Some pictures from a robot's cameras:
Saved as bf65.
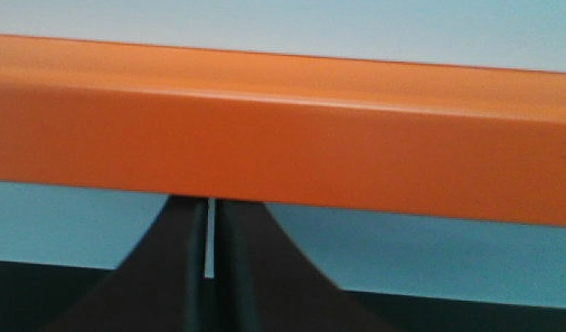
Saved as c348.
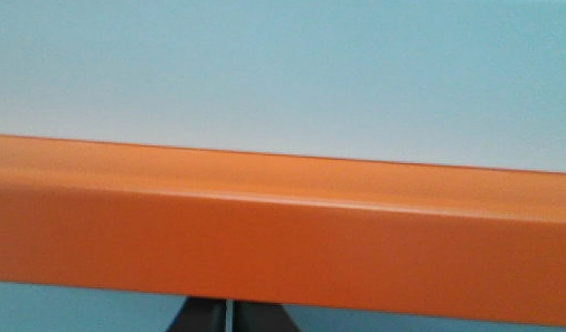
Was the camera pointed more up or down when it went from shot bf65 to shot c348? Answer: up
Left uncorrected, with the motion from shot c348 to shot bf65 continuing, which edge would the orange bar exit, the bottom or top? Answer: top
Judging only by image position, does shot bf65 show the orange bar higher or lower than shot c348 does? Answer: higher
